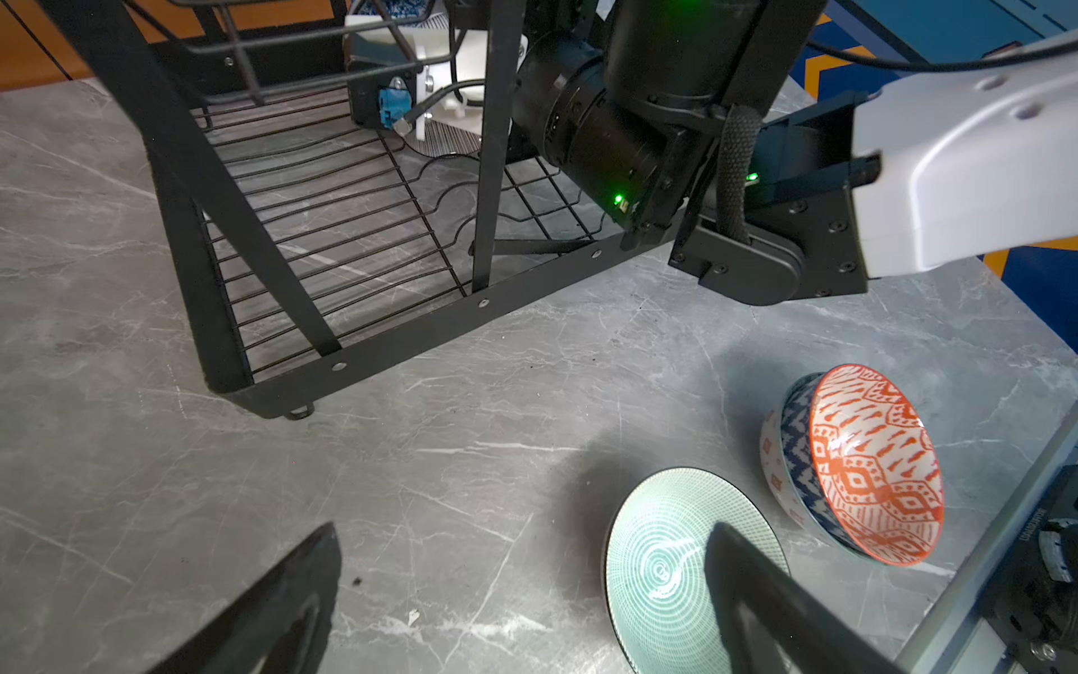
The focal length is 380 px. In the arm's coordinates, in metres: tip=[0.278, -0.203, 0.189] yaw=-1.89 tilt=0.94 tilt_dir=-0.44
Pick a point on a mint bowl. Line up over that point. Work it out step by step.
Mint bowl: at (658, 560)
Spot straight below the gripper: (476, 539)
Error right in the picture ≈ 0.122 m
Error up in the picture ≈ -0.013 m
Picture right, in the arm's axes = (cos(yaw), sin(yaw)) = (cos(-1.89), sin(-1.89)) = (-0.314, -0.949)
Picture up, in the arm's axes = (-sin(yaw), cos(yaw)) = (0.949, -0.314)
Move = error right * picture right + error up * picture up = 0.122 * (-0.314, -0.949) + (-0.013) * (0.949, -0.314) = (-0.051, -0.112) m
Goal = tip + move = (0.278, -0.203) + (-0.051, -0.112) = (0.227, -0.315) m
Distance to move = sqrt((-0.051)^2 + (-0.112)^2) = 0.123 m
Lined up to begin with (within 0.02 m)? 0.123 >= 0.02, so no
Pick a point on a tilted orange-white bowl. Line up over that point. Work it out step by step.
Tilted orange-white bowl: at (869, 467)
Spot straight below the gripper: (476, 539)
Error right in the picture ≈ 0.292 m
Error up in the picture ≈ 0.043 m
Picture right, in the arm's axes = (cos(yaw), sin(yaw)) = (cos(-1.89), sin(-1.89)) = (-0.314, -0.949)
Picture up, in the arm's axes = (-sin(yaw), cos(yaw)) = (0.949, -0.314)
Move = error right * picture right + error up * picture up = 0.292 * (-0.314, -0.949) + 0.043 * (0.949, -0.314) = (-0.051, -0.291) m
Goal = tip + move = (0.278, -0.203) + (-0.051, -0.291) = (0.227, -0.494) m
Distance to move = sqrt((-0.051)^2 + (-0.291)^2) = 0.295 m
Lined up to begin with (within 0.02 m)? 0.295 >= 0.02, so no
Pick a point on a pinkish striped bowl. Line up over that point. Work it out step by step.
Pinkish striped bowl: at (444, 139)
Spot straight below the gripper: (476, 539)
Error right in the picture ≈ -0.047 m
Error up in the picture ≈ 0.306 m
Picture right, in the arm's axes = (cos(yaw), sin(yaw)) = (cos(-1.89), sin(-1.89)) = (-0.314, -0.949)
Picture up, in the arm's axes = (-sin(yaw), cos(yaw)) = (0.949, -0.314)
Move = error right * picture right + error up * picture up = -0.047 * (-0.314, -0.949) + 0.306 * (0.949, -0.314) = (0.305, -0.051) m
Goal = tip + move = (0.278, -0.203) + (0.305, -0.051) = (0.583, -0.254) m
Distance to move = sqrt(0.305^2 + (-0.051)^2) = 0.309 m
Lined up to begin with (within 0.02 m)? 0.309 >= 0.02, so no
